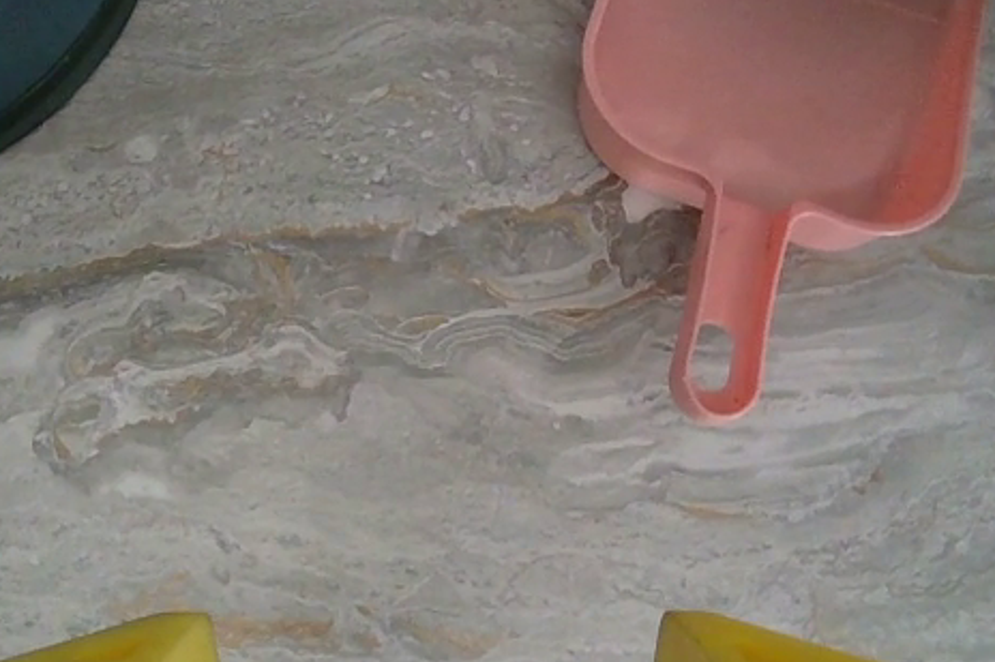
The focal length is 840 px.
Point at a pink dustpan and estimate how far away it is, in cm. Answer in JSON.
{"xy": [773, 84], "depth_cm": 31.4}
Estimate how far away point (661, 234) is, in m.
0.302
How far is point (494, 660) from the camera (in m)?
0.273
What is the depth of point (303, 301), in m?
0.288
